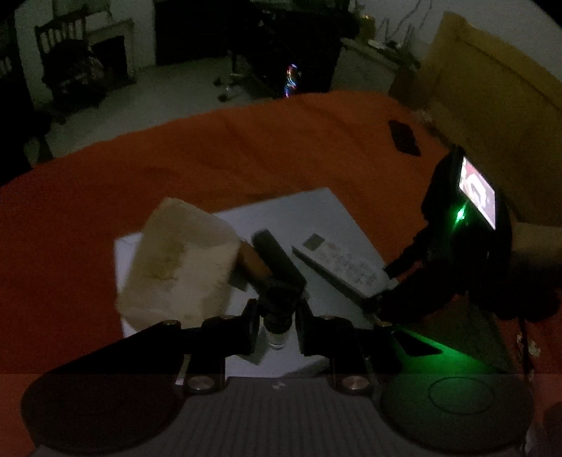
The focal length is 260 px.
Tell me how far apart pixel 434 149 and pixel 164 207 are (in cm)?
77.1

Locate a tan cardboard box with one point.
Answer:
[492, 88]

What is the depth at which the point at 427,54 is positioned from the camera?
67.0cm

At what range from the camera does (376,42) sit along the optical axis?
0.901 meters

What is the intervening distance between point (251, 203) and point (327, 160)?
211mm

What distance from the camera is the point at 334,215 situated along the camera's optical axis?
0.396m

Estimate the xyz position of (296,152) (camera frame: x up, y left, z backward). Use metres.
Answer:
(0.199, -0.039, -0.547)

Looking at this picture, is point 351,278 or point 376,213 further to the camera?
point 376,213

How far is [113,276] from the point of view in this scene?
0.334 meters

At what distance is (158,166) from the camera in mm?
482

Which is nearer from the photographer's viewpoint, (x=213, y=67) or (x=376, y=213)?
(x=376, y=213)

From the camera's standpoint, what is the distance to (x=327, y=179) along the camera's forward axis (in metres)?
0.505

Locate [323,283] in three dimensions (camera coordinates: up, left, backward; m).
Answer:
(-0.049, -0.056, -0.326)

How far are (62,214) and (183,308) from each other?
1.236ft

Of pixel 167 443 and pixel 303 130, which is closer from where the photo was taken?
pixel 167 443

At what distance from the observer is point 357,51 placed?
2.983 feet

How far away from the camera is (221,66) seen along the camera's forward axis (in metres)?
2.037

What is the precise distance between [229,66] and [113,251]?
2.327 metres
